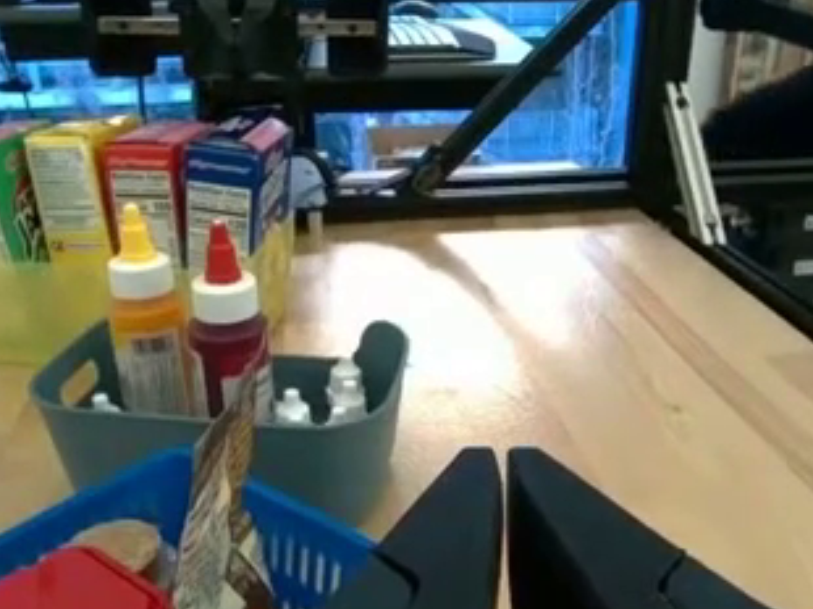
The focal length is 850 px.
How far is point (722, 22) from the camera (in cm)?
71.1
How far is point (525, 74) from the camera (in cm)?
73.1
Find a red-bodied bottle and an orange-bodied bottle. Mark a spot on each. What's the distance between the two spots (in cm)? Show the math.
Red-bodied bottle: pixel (226, 326), depth ≈ 35.5 cm
Orange-bodied bottle: pixel (150, 318), depth ≈ 38.1 cm
Gap across the image ≈ 4.1 cm
Depth gap = 38.1 - 35.5 = 2.6 cm
Straight-line distance = sqrt(gap across the image^2 + depth gap^2) = sqrt(4.1^2 + 2.6^2) = 4.9 cm
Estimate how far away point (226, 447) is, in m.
0.231
